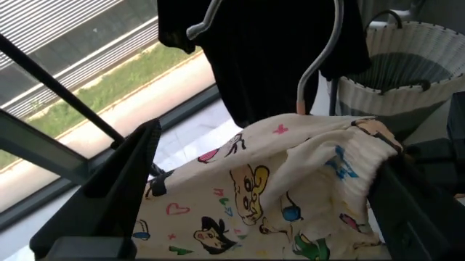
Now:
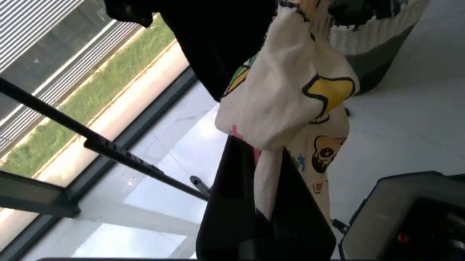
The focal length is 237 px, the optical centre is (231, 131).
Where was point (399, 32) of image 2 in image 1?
[427, 105]
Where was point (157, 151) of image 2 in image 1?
[173, 148]
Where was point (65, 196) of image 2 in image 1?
[86, 167]
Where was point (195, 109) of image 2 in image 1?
[217, 120]
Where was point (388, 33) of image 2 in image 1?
[414, 105]
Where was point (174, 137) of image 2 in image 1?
[191, 140]
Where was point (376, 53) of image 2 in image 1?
[399, 118]
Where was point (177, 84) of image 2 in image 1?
[208, 92]
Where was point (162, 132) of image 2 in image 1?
[182, 132]
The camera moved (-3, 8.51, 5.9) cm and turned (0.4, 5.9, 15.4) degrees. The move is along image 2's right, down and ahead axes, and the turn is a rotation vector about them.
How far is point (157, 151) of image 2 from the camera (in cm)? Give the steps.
Match in image 1: (173, 148)
Lens distortion: small
Without the rotation = (173, 148) rotated by (-0.4, -5.9, -15.4) degrees = (154, 169)
Disparity in y = 169 - 151 = 18 px
Pixels from centre = 169 - 131 = 38 px
Depth = (focal length * move down - pixels from centre * move ahead) / disparity = (237 * 8.51 - 38 * 5.9) / 18 = (2016.87 - 224.2) / 18 = 1792.67 / 18 = 99.6 cm
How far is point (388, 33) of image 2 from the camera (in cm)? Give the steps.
Match in image 1: (414, 105)
Lens distortion: small
Without the rotation = (414, 105) rotated by (-0.4, -5.9, -15.4) degrees = (366, 67)
Disparity in y = 67 - 33 = 34 px
Pixels from centre = 67 - 131 = -64 px
Depth = (focal length * move down - pixels from centre * move ahead) / disparity = (237 * 8.51 - (-64) * 5.9) / 34 = (2016.87 - (-377.6)) / 34 = 2394.47 / 34 = 70.4 cm
